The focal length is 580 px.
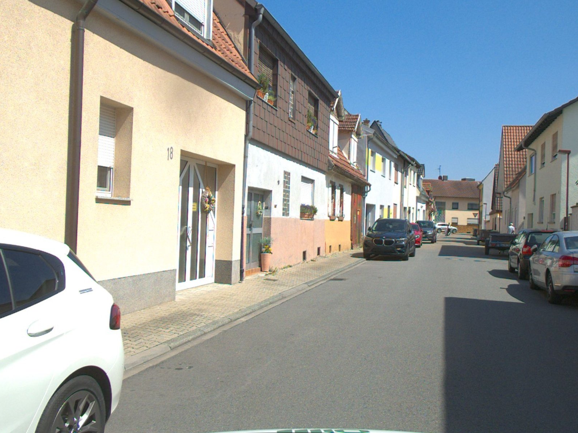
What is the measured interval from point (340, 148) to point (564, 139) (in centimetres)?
1025

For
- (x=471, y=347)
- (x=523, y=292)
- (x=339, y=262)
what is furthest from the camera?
(x=339, y=262)

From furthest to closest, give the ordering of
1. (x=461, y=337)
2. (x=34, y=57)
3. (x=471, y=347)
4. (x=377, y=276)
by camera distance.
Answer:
(x=377, y=276), (x=461, y=337), (x=471, y=347), (x=34, y=57)

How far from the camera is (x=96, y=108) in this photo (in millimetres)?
7587

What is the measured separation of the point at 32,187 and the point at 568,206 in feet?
79.1

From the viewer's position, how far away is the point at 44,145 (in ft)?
21.8

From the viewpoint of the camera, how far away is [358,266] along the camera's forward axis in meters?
19.6

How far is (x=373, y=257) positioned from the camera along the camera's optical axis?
24437 mm

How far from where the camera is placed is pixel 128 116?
8506 mm

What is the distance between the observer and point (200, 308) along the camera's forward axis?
31.0 feet

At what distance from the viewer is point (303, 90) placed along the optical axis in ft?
59.4

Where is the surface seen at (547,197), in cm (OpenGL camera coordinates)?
(1293, 90, -2910)

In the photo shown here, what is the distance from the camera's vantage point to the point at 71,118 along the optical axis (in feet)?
23.2

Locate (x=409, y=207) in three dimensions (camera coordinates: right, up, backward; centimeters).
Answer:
(1092, 78, -5283)

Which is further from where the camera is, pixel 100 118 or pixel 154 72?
pixel 154 72

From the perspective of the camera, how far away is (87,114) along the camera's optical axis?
7.41m

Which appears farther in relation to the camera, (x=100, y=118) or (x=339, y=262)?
(x=339, y=262)

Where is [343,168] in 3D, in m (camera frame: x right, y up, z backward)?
(2.28, 1.90, -24.37)

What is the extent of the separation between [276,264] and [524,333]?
8.58 metres

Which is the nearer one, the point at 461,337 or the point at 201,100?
the point at 461,337

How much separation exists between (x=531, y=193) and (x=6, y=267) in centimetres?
3571

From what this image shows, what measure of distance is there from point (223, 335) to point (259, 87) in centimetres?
656

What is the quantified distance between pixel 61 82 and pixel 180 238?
459 cm
